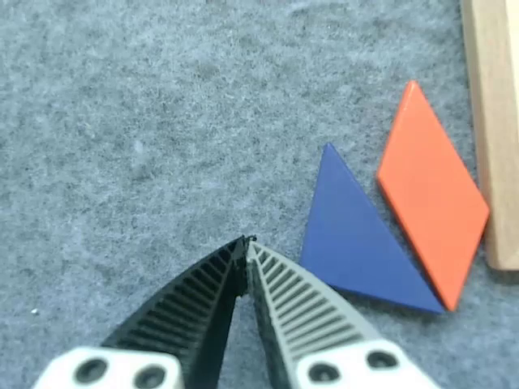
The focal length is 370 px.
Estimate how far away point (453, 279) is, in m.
0.11
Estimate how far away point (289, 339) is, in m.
0.08
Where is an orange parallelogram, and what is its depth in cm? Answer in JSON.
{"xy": [431, 192], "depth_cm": 11.5}
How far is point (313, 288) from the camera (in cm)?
9.7
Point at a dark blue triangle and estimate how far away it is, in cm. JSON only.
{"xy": [352, 251], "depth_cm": 11.7}
